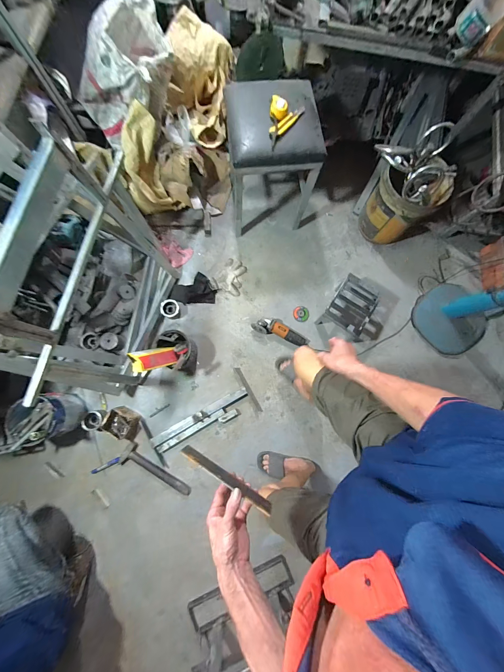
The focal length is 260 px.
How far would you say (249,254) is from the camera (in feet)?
4.714

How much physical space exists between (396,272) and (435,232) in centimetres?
39.2

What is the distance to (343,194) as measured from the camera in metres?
1.545

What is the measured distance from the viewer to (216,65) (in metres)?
1.223

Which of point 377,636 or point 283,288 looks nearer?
point 377,636

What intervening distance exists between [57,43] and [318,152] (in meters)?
1.119

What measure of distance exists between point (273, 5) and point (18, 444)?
1894 mm

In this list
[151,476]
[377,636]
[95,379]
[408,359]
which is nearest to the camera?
[377,636]

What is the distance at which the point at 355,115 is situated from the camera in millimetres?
1367

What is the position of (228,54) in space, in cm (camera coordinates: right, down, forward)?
(-11.1, -132.5, 122.6)

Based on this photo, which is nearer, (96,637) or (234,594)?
(234,594)

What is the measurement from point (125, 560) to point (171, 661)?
452mm

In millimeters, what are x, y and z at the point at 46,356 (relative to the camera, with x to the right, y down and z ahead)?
(-564, 57, 713)

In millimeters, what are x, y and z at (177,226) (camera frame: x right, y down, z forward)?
(-420, -621, 1473)

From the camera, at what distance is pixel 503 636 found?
0.117m

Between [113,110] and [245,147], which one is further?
[113,110]

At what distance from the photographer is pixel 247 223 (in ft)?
4.795

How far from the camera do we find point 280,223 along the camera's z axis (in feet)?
4.792

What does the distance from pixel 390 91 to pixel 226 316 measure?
146.4 cm

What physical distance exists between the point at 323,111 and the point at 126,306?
1474mm

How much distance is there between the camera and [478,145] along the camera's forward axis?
4.653ft

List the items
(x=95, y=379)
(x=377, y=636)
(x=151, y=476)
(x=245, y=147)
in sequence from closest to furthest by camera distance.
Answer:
(x=377, y=636)
(x=245, y=147)
(x=95, y=379)
(x=151, y=476)

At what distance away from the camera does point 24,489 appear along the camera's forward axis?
1.209 m
